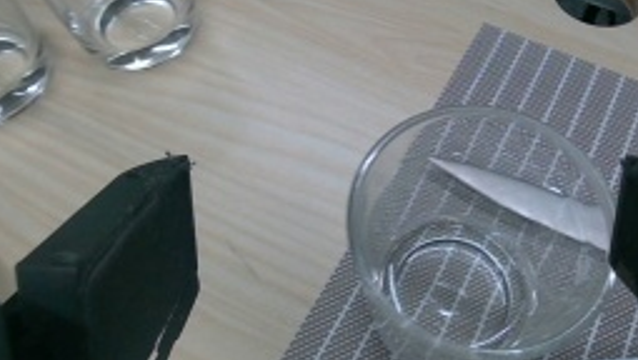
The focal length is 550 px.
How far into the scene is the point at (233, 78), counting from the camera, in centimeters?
Looks like 28.5 centimeters.
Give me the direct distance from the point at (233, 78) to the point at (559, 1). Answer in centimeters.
About 18.6 centimeters apart.
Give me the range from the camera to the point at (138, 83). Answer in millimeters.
Depth: 290 millimeters.
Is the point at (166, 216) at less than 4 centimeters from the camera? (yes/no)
no
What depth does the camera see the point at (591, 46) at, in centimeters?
27.3 centimeters, roughly.
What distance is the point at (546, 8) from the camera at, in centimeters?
28.7 centimeters.
